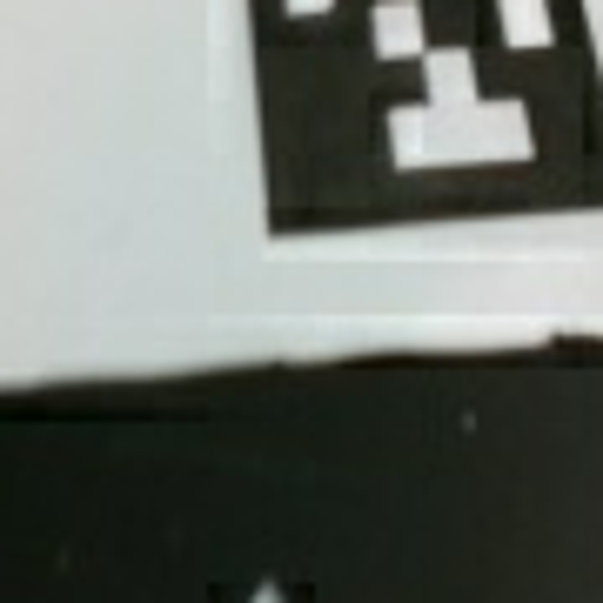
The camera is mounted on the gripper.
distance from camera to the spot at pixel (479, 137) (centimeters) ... 15
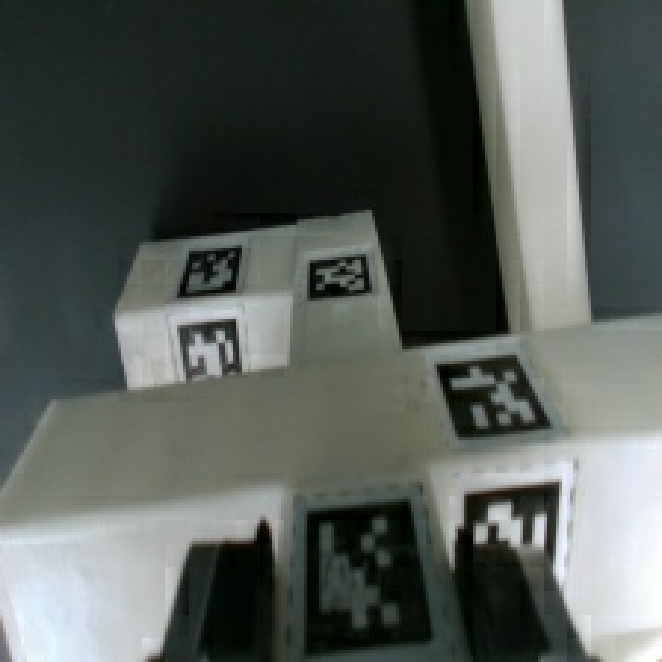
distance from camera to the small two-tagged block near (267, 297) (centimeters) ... 12
